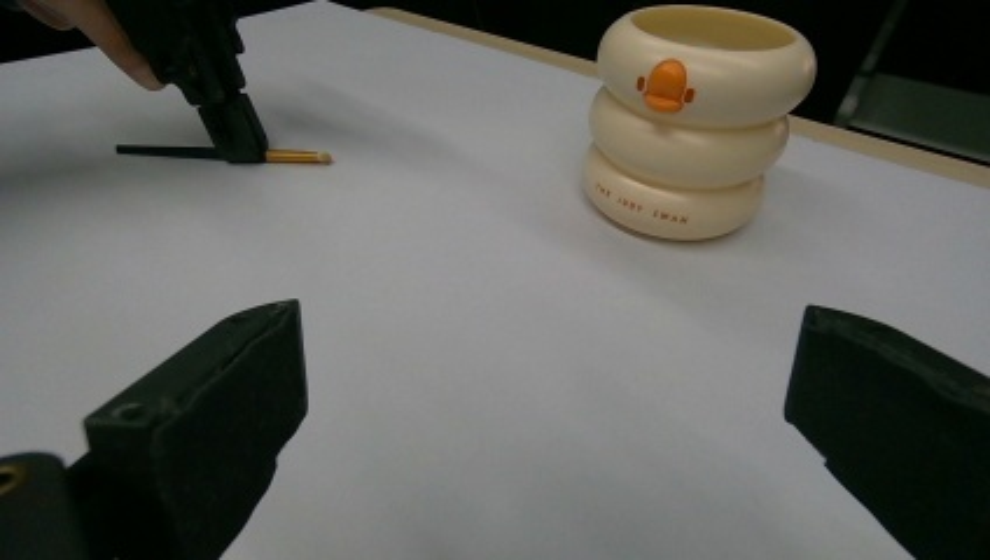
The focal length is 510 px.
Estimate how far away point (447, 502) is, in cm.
16.8
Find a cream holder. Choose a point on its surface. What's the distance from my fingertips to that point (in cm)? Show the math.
Where the fingertips would meet: pixel (534, 309), depth ≈ 11.2 cm
Cream holder: pixel (703, 64), depth ≈ 21.6 cm
Forward = object depth - fingertip depth = 21.6 - 11.2 = 10.4 cm
Right of the fingertips ≈ 8.1 cm
Down from the fingertips ≈ -9.9 cm
Distance = √(forward² + right² + down²) = √(10.4² + 8.1² + (-9.9)²) = 16.5 cm
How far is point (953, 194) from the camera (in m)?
0.318
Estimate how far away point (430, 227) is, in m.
0.284
